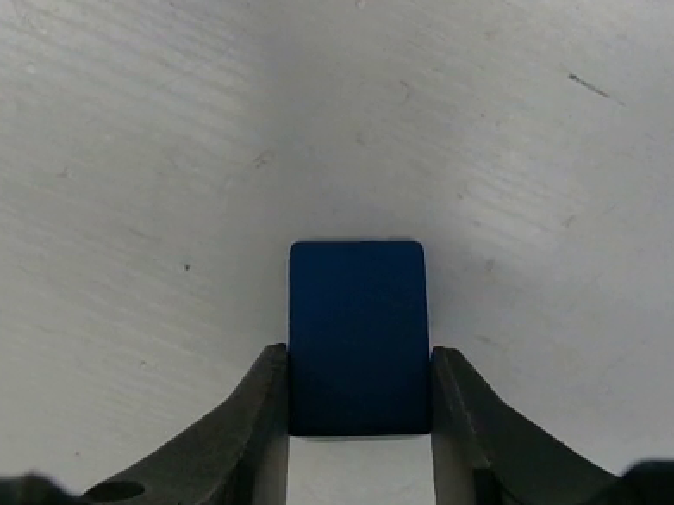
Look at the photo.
Question: closer to camera: point <395, 21> or point <166, 421>?
(A) point <166, 421>
(B) point <395, 21>
Answer: B

Question: Do you think point <426, 111> or point <300, 478> is closer to the camera?
(A) point <426, 111>
(B) point <300, 478>
Answer: A

Question: Is the gap between the camera and the dark blue block at <357, 335> smaller than 20 cm?
(A) Yes
(B) No
Answer: A

Question: How far away does point <574, 250> sit from the point where this was shot?
(A) 15 cm
(B) 9 cm
Answer: A

Question: What is the true 3D distance from the dark blue block at <357, 335> to point <426, 111>?
(A) 1 cm
(B) 5 cm
(C) 9 cm
(D) 2 cm
Answer: B

